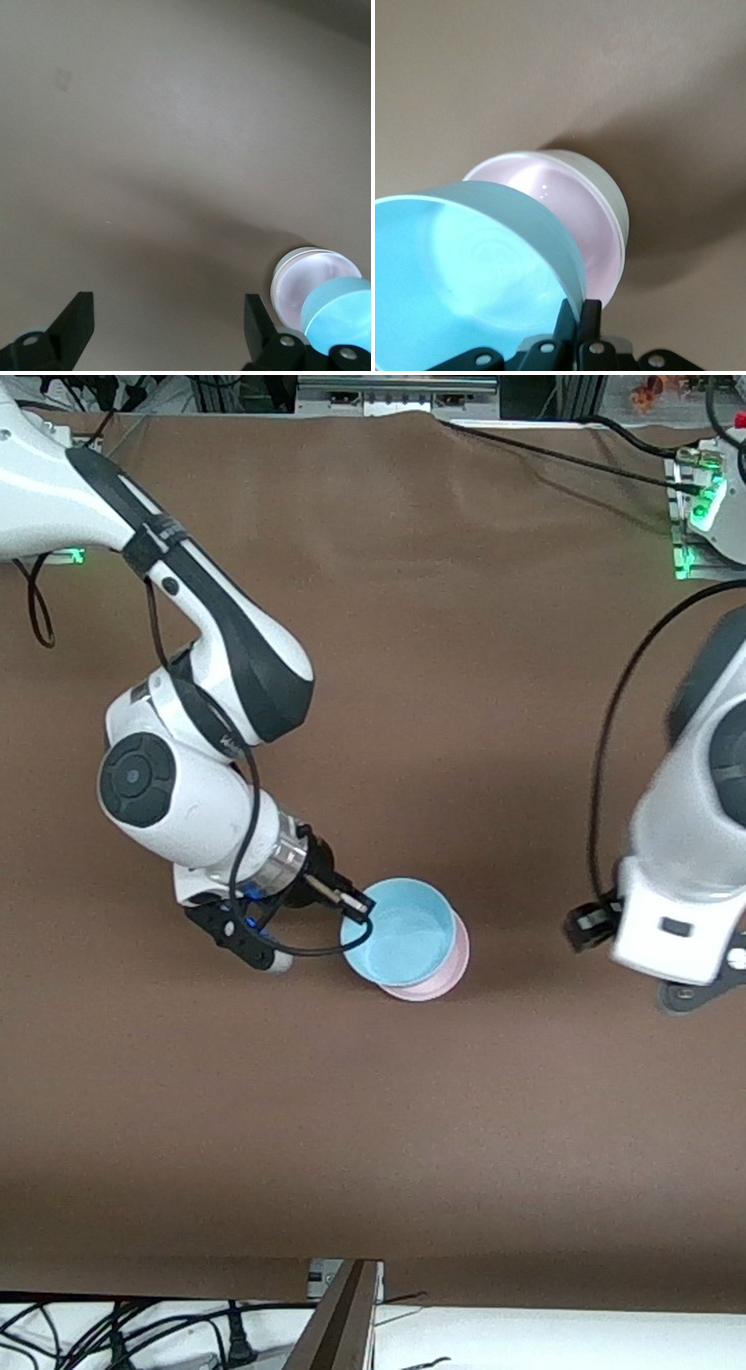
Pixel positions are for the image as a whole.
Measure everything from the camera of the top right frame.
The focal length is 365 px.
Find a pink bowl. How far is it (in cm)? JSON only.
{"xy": [582, 220], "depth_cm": 25.4}
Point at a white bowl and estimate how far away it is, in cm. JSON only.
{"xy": [610, 197], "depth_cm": 23.5}
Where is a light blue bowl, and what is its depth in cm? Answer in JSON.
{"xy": [446, 273], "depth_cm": 19.6}
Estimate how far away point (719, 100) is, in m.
0.214
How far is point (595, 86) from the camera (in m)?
0.238
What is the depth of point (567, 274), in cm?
14.3
